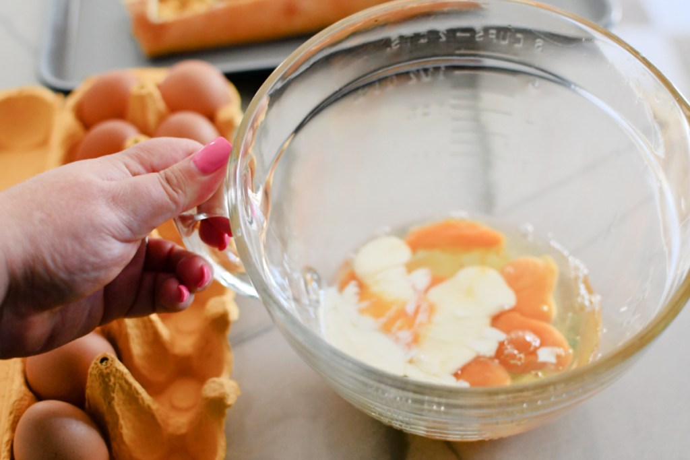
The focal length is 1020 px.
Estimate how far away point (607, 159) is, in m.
0.600
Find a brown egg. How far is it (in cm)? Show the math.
Location: (65, 369)
Opposite edges: (34, 392), (106, 340)
Size in the image = √((106 - 34)² + (392 - 340)²) = 89 px
Real size ≈ 4.7 cm
Distance from the camera = focal length × real size / size in the image = 1020 × 4.7 / 89 = 53.9 cm
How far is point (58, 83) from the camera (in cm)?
78.8
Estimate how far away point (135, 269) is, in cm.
57.9
